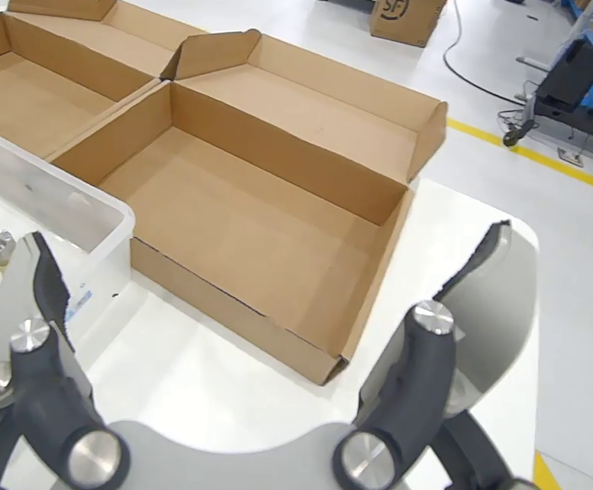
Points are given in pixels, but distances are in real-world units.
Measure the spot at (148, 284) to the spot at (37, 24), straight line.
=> around 44.5 cm
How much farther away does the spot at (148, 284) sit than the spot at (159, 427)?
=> around 6.0 cm
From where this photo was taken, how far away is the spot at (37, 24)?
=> around 45.0 cm
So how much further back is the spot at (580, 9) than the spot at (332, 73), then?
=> around 242.2 cm
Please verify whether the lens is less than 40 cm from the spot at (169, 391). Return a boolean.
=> true
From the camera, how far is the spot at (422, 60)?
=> around 212.9 cm
